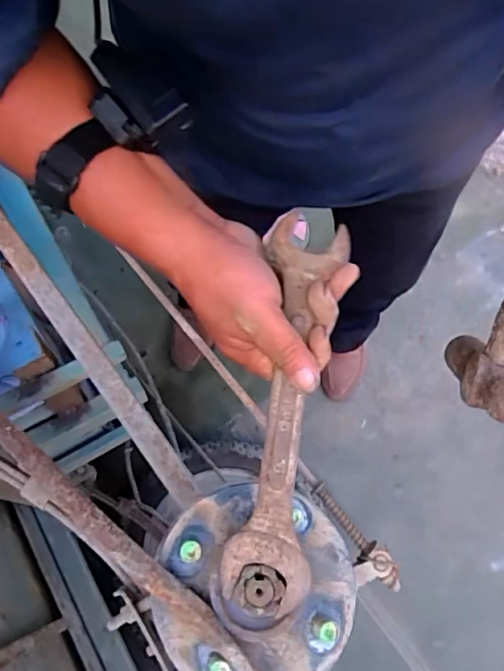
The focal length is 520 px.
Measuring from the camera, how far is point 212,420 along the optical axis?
3.774ft

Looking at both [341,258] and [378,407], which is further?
[378,407]

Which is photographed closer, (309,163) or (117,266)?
(309,163)

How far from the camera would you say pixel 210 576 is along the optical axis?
0.35 m

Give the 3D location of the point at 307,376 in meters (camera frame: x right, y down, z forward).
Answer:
(0.035, 0.026, 0.330)

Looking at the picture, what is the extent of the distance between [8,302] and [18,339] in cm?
5.8

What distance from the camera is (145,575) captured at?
33.5cm

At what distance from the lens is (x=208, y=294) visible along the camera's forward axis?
325 mm

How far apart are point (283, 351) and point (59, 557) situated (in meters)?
0.80

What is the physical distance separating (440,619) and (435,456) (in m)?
0.32

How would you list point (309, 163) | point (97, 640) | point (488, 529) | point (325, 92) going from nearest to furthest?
point (325, 92) < point (309, 163) < point (97, 640) < point (488, 529)

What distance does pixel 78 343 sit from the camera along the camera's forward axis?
0.50 metres

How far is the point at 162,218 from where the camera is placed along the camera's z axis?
1.060 feet

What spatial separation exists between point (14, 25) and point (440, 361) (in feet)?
3.71

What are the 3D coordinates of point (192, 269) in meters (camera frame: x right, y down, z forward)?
(-0.037, -0.041, 0.325)

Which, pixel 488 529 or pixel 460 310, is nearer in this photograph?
pixel 488 529

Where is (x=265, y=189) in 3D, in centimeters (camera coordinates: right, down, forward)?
(1.4, -15.3, 54.6)

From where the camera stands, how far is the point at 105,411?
31.54 inches

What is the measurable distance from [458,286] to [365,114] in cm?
99.3

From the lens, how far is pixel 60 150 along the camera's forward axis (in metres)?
0.31

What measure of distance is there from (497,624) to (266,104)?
111.3 centimetres

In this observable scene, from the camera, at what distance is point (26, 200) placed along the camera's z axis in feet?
2.03

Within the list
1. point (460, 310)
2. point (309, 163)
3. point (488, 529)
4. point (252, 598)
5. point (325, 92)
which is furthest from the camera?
point (460, 310)
